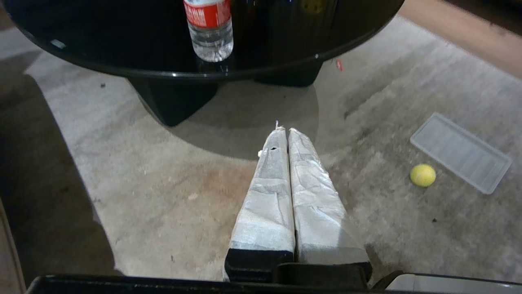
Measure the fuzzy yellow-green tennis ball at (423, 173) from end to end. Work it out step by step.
Physical span ≈ 6.4 cm
Edges: (423, 164), (423, 186)
Span in the image = 186 − 164 = 22 px
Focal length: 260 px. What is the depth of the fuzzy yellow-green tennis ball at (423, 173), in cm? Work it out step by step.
Distance from the camera = focal length × physical span ÷ span in the image = 260 × 6.4 ÷ 22 = 75.6 cm
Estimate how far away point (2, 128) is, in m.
0.870
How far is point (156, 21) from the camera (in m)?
0.479
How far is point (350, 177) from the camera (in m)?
0.795
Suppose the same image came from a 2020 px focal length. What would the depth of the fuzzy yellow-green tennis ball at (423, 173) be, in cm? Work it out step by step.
Distance from the camera = focal length × physical span ÷ span in the image = 2020 × 6.4 ÷ 22 = 587.6 cm
